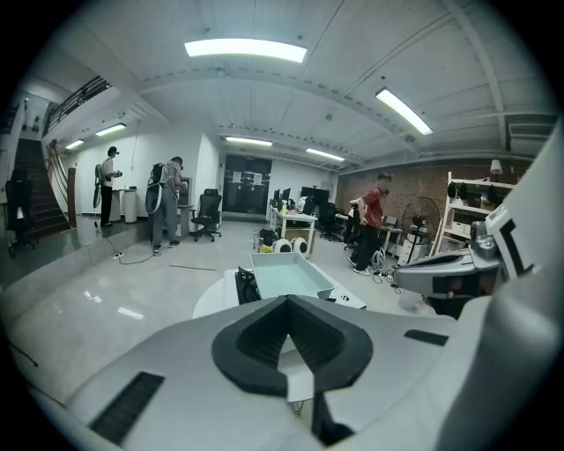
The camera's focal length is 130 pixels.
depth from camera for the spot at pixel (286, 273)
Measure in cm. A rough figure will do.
37
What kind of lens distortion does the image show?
fisheye, with dark rounded corners
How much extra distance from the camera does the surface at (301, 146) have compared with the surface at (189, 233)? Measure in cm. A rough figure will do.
76
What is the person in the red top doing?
standing, with an arm held out
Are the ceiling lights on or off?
on
